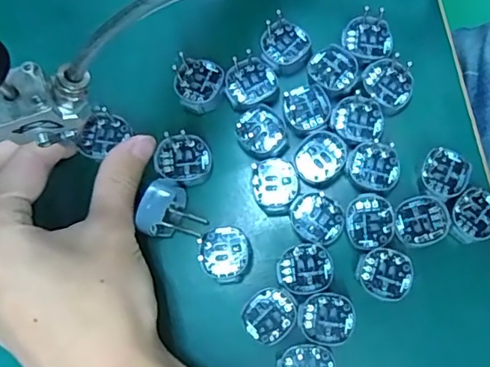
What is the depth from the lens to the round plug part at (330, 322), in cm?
25.5
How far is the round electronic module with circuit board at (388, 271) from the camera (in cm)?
26.0
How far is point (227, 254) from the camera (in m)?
0.261
